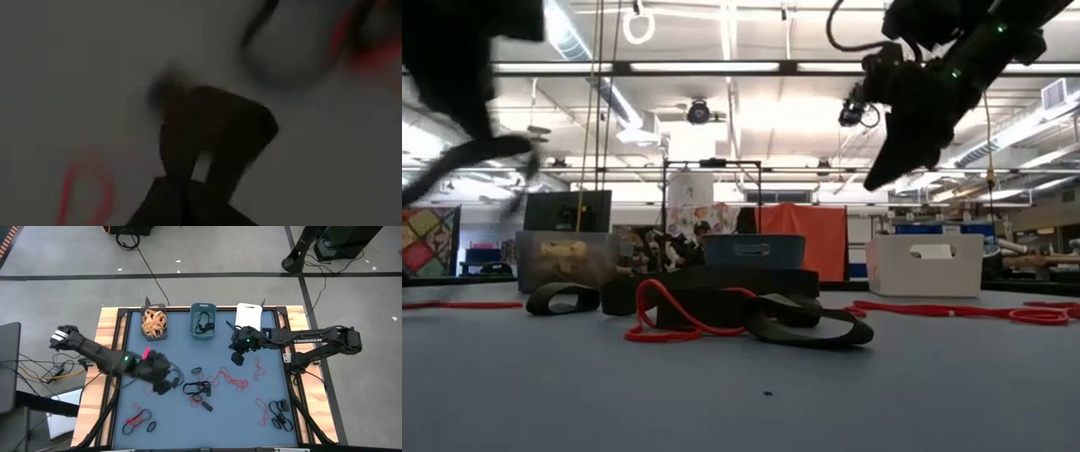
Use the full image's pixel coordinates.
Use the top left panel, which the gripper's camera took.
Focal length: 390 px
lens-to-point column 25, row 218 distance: 21.0 centimetres.
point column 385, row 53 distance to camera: 24.6 centimetres.
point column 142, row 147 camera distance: 22.8 centimetres.
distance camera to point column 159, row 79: 23.8 centimetres.
